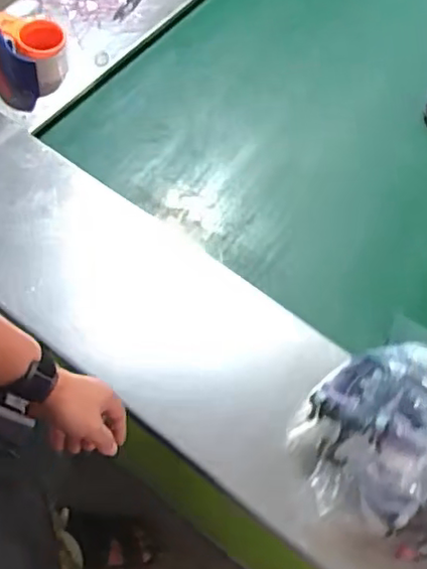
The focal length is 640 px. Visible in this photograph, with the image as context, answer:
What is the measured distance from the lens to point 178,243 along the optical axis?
0.967m

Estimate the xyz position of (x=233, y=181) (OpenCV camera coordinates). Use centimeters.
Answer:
(3.2, -16.7, 102.6)

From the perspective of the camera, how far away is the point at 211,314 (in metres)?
0.920

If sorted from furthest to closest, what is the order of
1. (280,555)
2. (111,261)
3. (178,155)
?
(280,555) → (178,155) → (111,261)

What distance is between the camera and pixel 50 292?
2.981 feet

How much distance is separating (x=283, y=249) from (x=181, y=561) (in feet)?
2.600

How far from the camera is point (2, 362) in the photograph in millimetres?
612

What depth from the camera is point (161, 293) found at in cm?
93.1

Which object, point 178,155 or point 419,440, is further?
point 178,155

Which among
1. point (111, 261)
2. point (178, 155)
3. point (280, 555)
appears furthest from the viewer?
point (280, 555)

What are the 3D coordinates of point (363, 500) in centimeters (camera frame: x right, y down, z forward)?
(16.9, 24.3, 74.4)

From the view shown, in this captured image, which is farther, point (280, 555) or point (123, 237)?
point (280, 555)

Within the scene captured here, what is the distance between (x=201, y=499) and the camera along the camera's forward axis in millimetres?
1445

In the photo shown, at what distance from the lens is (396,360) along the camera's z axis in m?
0.782

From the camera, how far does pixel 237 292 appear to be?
0.936 m

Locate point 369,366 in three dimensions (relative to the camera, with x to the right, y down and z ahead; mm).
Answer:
(187, 97, 782)

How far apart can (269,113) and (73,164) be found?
36.1 centimetres

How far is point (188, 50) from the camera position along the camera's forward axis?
45.12 inches

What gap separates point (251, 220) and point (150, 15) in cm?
46.3

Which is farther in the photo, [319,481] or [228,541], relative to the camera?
[228,541]

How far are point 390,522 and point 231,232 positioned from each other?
0.467 meters

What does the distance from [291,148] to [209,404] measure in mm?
484

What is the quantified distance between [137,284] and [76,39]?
19.56 inches
